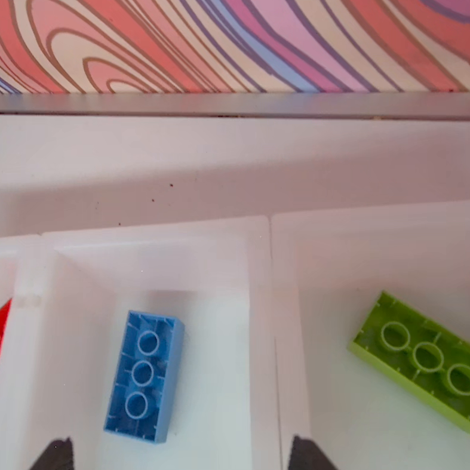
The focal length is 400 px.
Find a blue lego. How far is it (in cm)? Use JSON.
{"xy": [140, 398], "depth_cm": 22.9}
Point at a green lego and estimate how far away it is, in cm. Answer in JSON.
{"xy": [438, 365], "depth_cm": 19.0}
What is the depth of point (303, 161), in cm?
28.3
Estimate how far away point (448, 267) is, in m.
0.196
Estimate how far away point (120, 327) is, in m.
0.262
